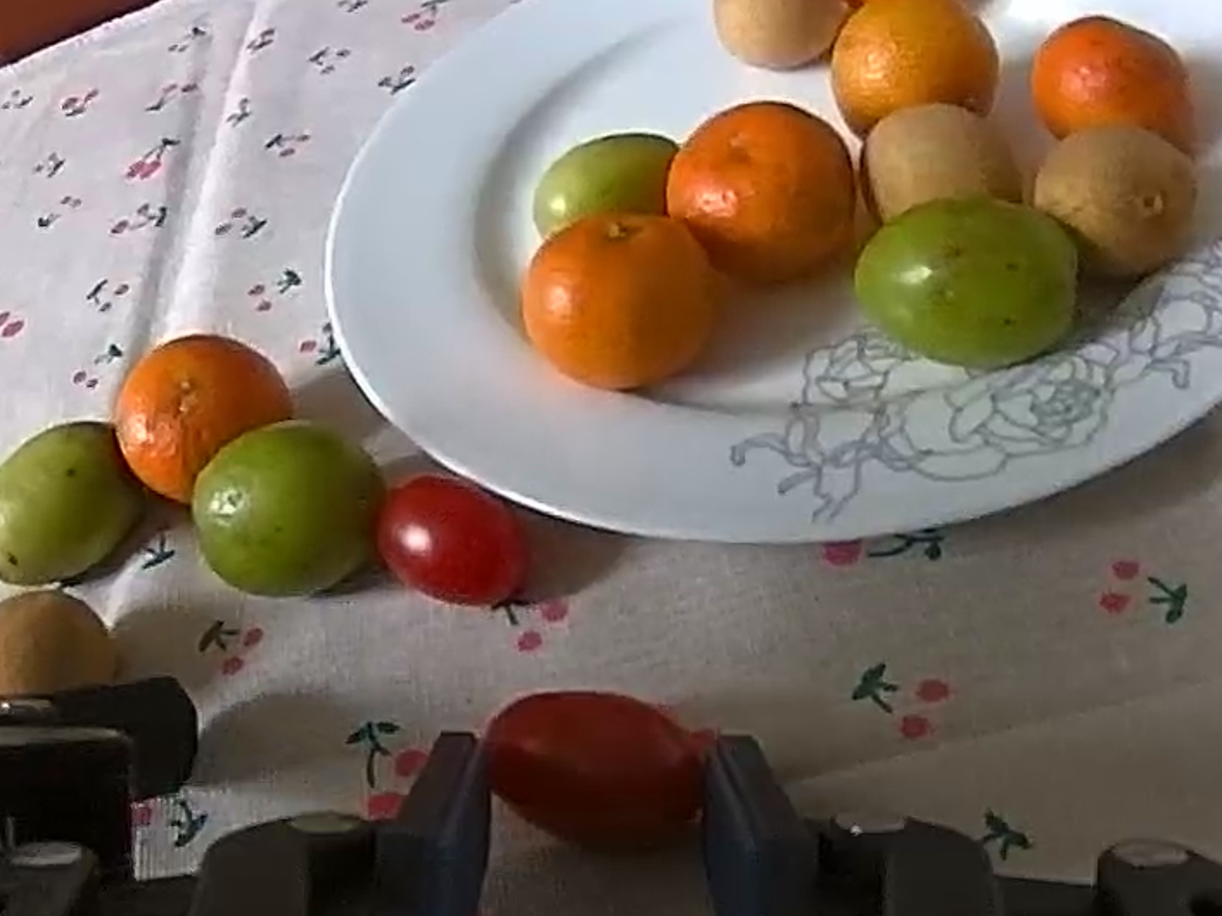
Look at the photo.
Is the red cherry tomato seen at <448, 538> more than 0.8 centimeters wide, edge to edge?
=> yep
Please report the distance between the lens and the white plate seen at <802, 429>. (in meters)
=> 0.200 meters
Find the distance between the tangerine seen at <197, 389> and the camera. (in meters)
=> 0.225 meters
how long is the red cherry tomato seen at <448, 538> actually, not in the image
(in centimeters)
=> 2.5 centimeters
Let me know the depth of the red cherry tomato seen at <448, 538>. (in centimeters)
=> 19.8 centimeters
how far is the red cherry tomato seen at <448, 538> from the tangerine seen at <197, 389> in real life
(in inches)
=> 2.4 inches
